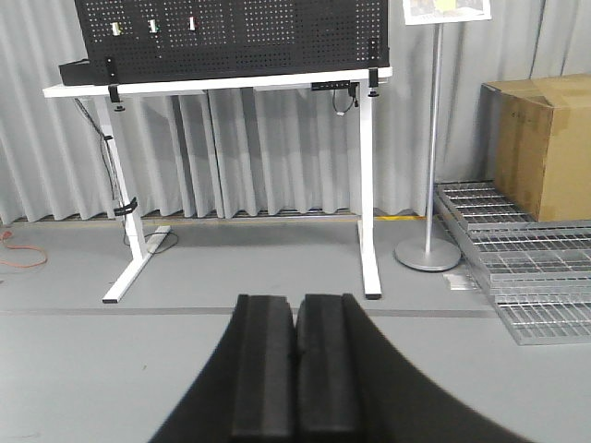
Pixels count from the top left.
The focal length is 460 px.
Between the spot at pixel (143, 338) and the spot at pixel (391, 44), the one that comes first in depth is the spot at pixel (143, 338).
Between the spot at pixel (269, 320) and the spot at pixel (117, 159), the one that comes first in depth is the spot at pixel (269, 320).
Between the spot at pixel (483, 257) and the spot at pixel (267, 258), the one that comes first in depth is the spot at pixel (483, 257).
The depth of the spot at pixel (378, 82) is 1.47 m.
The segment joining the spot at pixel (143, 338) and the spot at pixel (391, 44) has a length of 1.61 m.
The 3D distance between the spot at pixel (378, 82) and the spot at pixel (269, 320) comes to 1.45 m.
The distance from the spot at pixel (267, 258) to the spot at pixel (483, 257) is 0.91 m.
